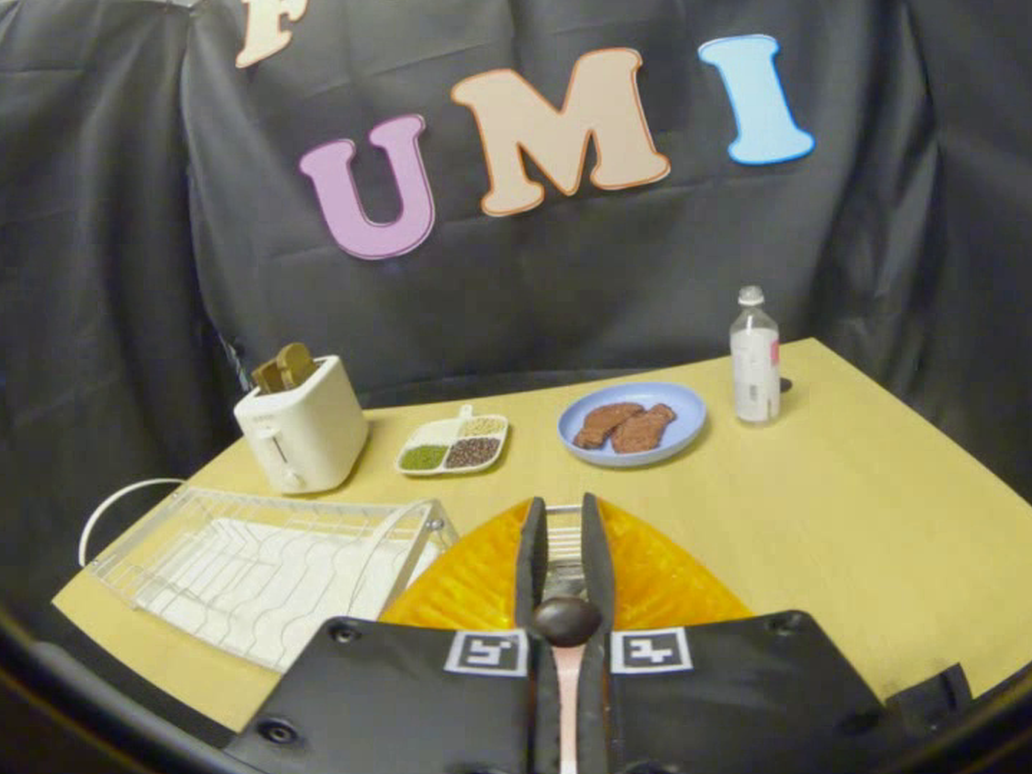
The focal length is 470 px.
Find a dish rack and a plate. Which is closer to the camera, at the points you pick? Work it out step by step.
Dish rack: pixel (241, 565), depth ~ 39.9 cm
Plate: pixel (649, 392), depth ~ 68.8 cm
Comparison: 39.9 < 68.8
Answer: dish rack
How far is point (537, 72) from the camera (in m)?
0.778
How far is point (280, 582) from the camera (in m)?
0.370
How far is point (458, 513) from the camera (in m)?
0.520
